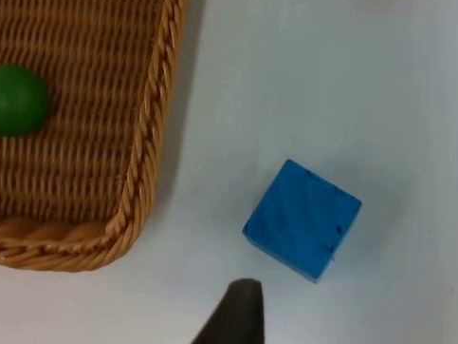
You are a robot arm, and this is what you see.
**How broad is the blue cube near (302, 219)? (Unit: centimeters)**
It's about 5.0 centimeters across.

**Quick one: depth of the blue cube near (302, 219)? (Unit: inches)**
The camera is 12.5 inches from the blue cube near (302, 219).

